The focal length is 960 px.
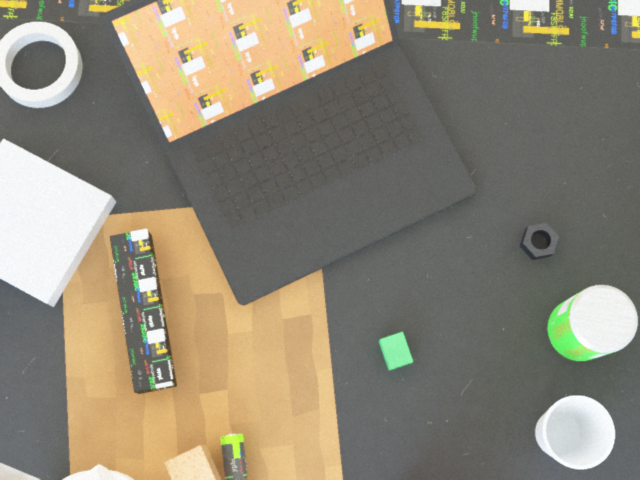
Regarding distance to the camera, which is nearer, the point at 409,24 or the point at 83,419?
the point at 83,419

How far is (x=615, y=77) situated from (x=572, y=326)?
36.1 centimetres

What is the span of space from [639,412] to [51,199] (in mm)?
739

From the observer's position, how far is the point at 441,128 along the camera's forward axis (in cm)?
119.2

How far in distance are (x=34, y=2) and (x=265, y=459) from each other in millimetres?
1191

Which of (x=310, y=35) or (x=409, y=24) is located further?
(x=409, y=24)

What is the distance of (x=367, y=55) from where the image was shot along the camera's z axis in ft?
3.964

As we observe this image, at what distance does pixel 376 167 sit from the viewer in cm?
118.1

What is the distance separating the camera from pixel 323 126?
1.191m

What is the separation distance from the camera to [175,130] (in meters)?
1.170

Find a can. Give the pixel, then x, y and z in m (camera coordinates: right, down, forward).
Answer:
(593, 323), at (0.296, 0.090, 1.044)

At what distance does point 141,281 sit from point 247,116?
24.3cm

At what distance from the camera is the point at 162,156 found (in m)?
1.196

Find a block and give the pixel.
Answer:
(395,351)

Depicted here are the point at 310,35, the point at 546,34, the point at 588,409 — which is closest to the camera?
the point at 588,409

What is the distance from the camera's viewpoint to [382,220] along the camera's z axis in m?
1.167

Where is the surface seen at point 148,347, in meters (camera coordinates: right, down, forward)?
(-0.197, 0.124, 1.109)

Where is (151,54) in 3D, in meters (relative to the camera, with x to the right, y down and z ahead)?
(-0.191, -0.210, 1.094)

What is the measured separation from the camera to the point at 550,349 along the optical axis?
45.17 inches
